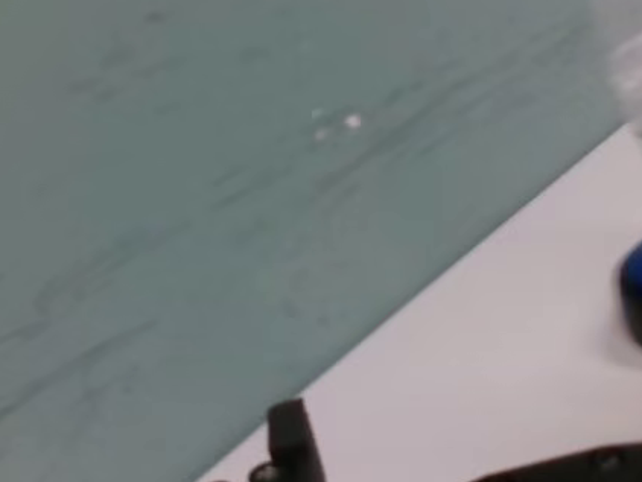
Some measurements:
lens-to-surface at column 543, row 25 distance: 26.9 inches.
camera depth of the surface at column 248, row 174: 21.9 inches.
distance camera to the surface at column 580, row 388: 17.6 inches.
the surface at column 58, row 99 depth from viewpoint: 19.4 inches.
